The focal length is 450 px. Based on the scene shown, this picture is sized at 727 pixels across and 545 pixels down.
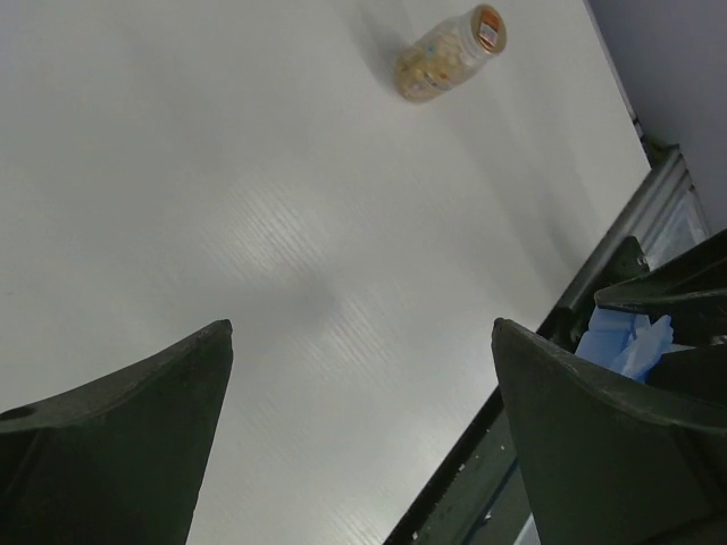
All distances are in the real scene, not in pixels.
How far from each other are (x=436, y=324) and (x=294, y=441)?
16.9 centimetres

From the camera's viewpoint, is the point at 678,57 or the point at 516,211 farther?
the point at 678,57

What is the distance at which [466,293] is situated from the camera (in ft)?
1.47

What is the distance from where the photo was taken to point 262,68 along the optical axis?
0.34m

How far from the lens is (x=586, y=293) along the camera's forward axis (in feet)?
1.78

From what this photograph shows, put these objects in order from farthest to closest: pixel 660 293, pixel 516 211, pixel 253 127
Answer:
pixel 516 211, pixel 253 127, pixel 660 293

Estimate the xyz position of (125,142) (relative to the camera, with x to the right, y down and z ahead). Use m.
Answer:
(-0.159, -0.088, 0.289)

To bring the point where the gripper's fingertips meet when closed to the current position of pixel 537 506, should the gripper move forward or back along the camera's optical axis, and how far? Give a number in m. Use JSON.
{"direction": "back", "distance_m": 0.039}

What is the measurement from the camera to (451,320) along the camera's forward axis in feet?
1.43

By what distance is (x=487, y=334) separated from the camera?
0.46 metres

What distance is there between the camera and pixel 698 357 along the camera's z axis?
0.758 ft

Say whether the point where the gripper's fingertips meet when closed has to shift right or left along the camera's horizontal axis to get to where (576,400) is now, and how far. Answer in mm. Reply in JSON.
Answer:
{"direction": "right", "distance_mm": 44}

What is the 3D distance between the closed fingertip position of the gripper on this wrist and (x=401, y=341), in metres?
0.26

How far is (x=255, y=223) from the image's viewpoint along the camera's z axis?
1.093 feet

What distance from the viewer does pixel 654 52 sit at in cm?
62.2

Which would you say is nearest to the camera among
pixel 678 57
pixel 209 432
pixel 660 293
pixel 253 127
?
pixel 209 432

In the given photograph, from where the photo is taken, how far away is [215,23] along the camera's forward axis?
320mm

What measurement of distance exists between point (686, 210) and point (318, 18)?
0.65 meters

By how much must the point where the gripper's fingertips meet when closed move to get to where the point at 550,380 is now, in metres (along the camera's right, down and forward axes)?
(0.044, 0.007, -0.048)

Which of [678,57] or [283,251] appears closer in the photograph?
[283,251]

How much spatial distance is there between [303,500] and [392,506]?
9.0 centimetres

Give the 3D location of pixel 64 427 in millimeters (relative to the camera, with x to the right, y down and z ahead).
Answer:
(-47, 23, 67)

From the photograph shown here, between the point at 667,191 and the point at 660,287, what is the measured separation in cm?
56.3

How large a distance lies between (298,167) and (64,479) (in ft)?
1.01

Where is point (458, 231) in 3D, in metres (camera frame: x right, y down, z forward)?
(0.090, -0.045, 0.443)

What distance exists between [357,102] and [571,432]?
1.143ft
